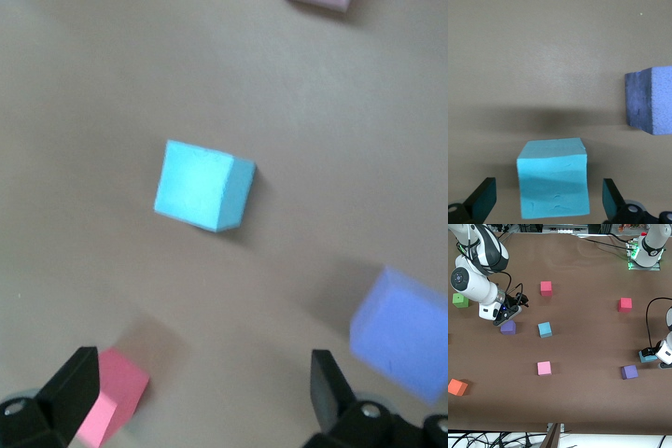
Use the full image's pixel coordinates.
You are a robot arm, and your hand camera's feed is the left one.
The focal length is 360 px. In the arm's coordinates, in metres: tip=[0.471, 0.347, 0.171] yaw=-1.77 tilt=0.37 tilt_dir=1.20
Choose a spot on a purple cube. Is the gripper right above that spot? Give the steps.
Purple cube: at (412, 333)
Going straight down, the gripper lands at: (288, 279)
Offset right in the picture ≈ 0.097 m
Offset up in the picture ≈ -0.019 m
Picture right, in the arm's axes = (cos(yaw), sin(yaw)) = (cos(-1.77), sin(-1.77)) = (-0.198, -0.980)
Picture up, in the arm's axes = (-sin(yaw), cos(yaw)) = (0.980, -0.198)
Move = offset right · picture right + offset up · picture up = 0.097 · (-0.198, -0.980) + (-0.019) · (0.980, -0.198) = (-0.038, -0.091) m
New position = tip + move = (0.471, 0.347) + (-0.038, -0.091) = (0.433, 0.256) m
Distance to move = √((-0.038)² + (-0.091)²) = 0.099 m
Lined up (within 0.02 m)? 0.099 ≥ 0.02, so no
